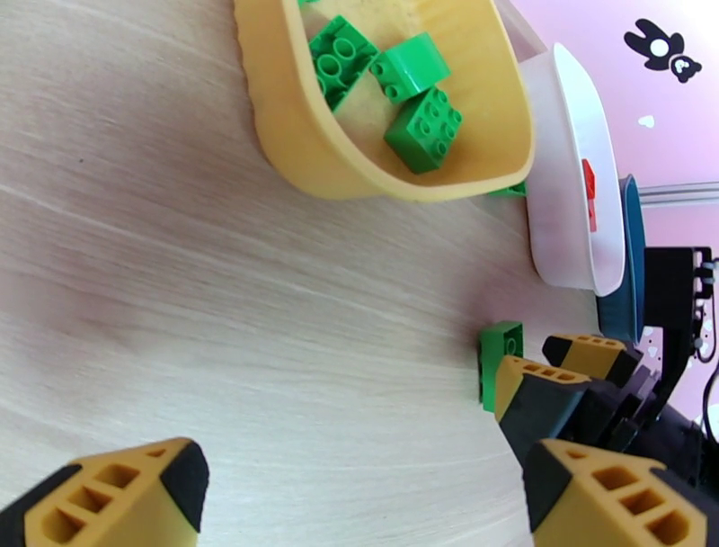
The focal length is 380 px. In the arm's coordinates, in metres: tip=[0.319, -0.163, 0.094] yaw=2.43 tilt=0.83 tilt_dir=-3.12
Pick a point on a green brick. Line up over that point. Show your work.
Green brick: pixel (422, 131)
Going straight down, the gripper lands at: (243, 395)
Offset right in the picture ≈ 0.085 m
Offset up in the picture ≈ 0.133 m
Picture right, in the arm's axes = (cos(yaw), sin(yaw)) = (cos(2.43), sin(2.43)) = (-0.757, 0.653)
Picture up, in the arm's axes = (-sin(yaw), cos(yaw)) = (-0.653, -0.757)
Move = offset right × picture right + offset up × picture up = 0.085 × (-0.757, 0.653) + 0.133 × (-0.653, -0.757) = (-0.151, -0.045) m
New position = tip + move = (0.319, -0.163) + (-0.151, -0.045) = (0.168, -0.208) m
Distance to move = √((-0.151)² + (-0.045)²) = 0.158 m
Lined up to begin with (within 0.02 m)? 0.158 ≥ 0.02, so no
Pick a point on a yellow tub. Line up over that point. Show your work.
Yellow tub: pixel (335, 156)
Going straight down, the gripper lands at: (243, 395)
Offset right in the picture ≈ 0.007 m
Offset up in the picture ≈ 0.089 m
Picture right, in the arm's axes = (cos(yaw), sin(yaw)) = (cos(2.43), sin(2.43)) = (-0.757, 0.653)
Picture up, in the arm's axes = (-sin(yaw), cos(yaw)) = (-0.653, -0.757)
Move = offset right × picture right + offset up × picture up = 0.007 × (-0.757, 0.653) + 0.089 × (-0.653, -0.757) = (-0.063, -0.063) m
New position = tip + move = (0.319, -0.163) + (-0.063, -0.063) = (0.256, -0.226) m
Distance to move = √((-0.063)² + (-0.063)²) = 0.089 m
Lined up to begin with (within 0.02 m)? 0.089 ≥ 0.02, so no
